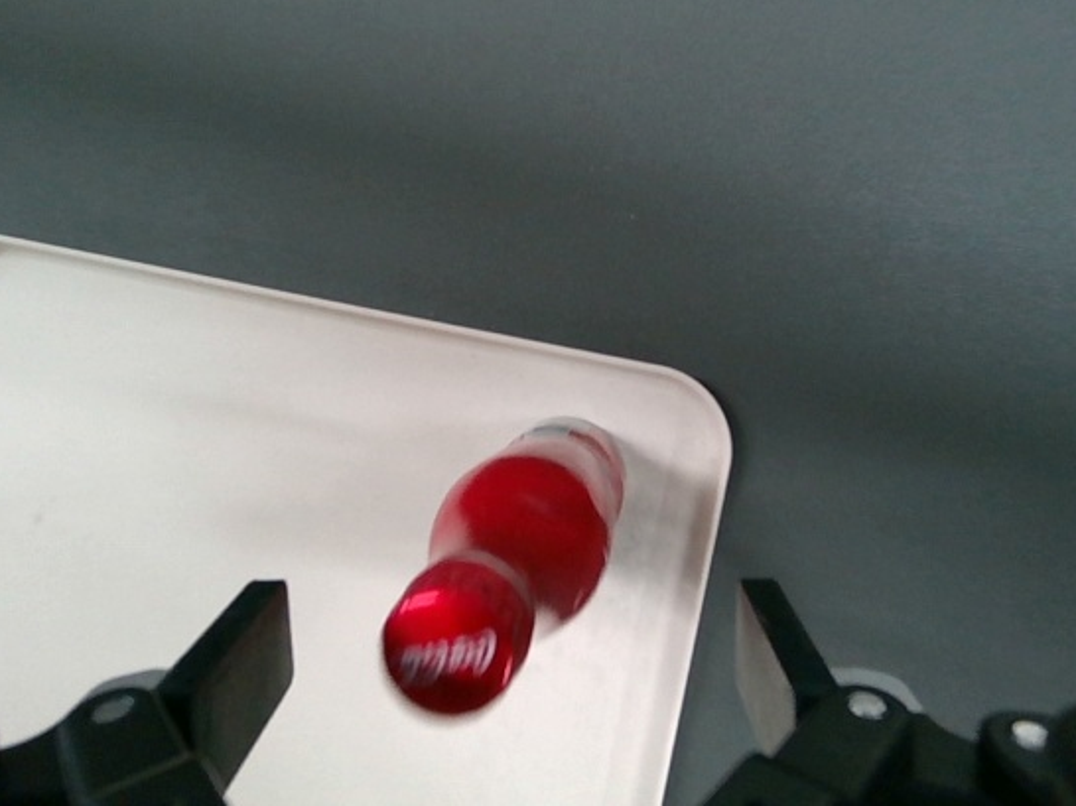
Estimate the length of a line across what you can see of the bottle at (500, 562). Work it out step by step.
Physical size ≈ 4.7 cm
Endpoints: (432, 531), (586, 602)
Size in pixels = √((586 − 432)² + (602 − 531)²) = 170 px
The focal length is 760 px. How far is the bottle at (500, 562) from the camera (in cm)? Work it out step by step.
Depth = focal length × physical size / size in pixels = 760 × 4.7 / 170 = 21.0 cm
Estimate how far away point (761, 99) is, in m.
0.32
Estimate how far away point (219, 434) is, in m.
0.35
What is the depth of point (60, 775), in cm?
8.7
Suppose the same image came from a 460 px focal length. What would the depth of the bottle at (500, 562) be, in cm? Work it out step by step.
Depth = focal length × physical size / size in pixels = 460 × 4.7 / 170 = 12.7 cm
